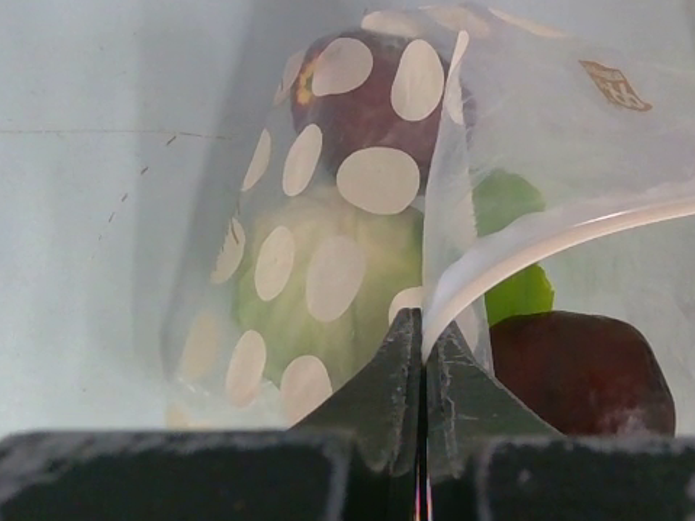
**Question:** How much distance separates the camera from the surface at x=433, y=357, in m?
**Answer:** about 0.112 m

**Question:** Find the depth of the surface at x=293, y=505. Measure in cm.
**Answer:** about 3.3 cm

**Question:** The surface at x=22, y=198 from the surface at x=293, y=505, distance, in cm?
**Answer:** about 30.0 cm

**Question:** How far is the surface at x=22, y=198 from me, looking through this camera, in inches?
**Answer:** about 11.6 in

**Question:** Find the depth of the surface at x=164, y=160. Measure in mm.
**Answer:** about 315 mm

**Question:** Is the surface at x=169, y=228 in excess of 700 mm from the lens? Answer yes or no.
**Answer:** no

